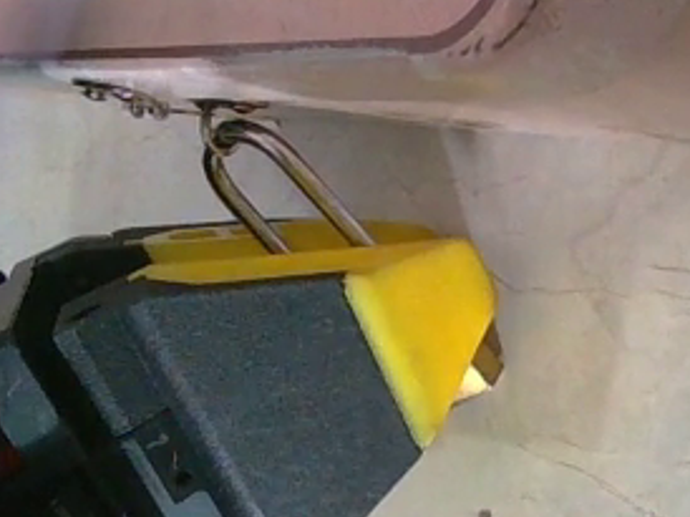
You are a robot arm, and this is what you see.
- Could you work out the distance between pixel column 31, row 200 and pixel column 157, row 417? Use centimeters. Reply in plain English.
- It's about 34.8 centimeters.
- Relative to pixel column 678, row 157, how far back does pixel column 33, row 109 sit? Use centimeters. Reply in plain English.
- It's 32.0 centimeters deeper.
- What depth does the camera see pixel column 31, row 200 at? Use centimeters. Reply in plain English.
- Looks like 48.9 centimeters.
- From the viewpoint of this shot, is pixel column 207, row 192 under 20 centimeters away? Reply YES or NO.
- NO
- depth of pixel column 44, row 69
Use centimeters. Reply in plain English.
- Pixel column 44, row 69 sits about 17.3 centimeters away.
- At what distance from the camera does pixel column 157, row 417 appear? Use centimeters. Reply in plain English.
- 16.5 centimeters from the camera.
